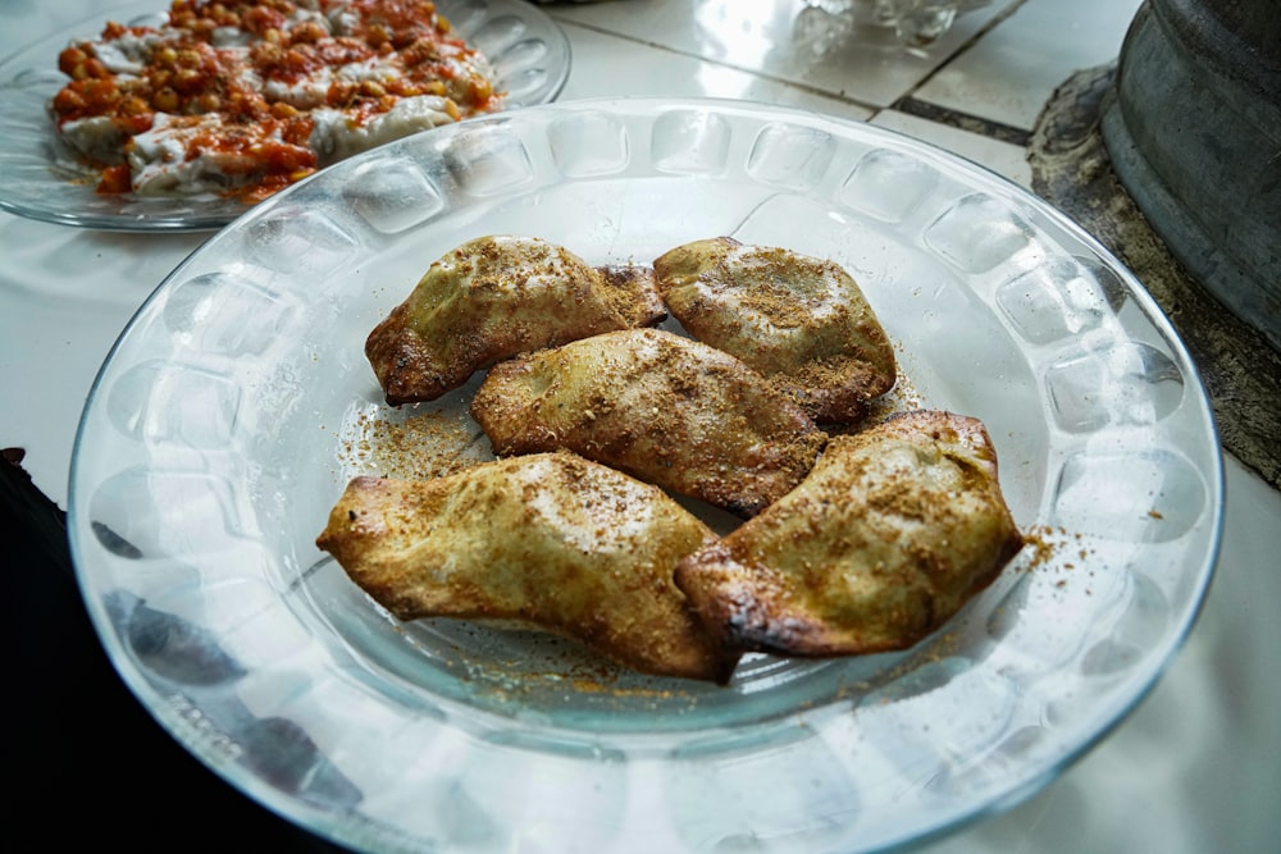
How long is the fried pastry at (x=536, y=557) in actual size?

10.0 centimeters

